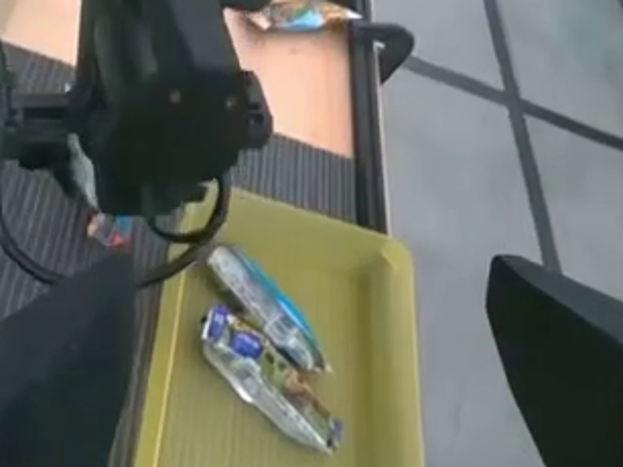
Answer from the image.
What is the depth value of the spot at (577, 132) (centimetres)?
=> 251.7cm
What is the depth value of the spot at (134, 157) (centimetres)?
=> 26.5cm
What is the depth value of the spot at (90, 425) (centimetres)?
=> 9.0cm
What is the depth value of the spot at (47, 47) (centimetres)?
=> 52.2cm
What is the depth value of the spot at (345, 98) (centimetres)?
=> 67.3cm
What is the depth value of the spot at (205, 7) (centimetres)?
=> 25.0cm
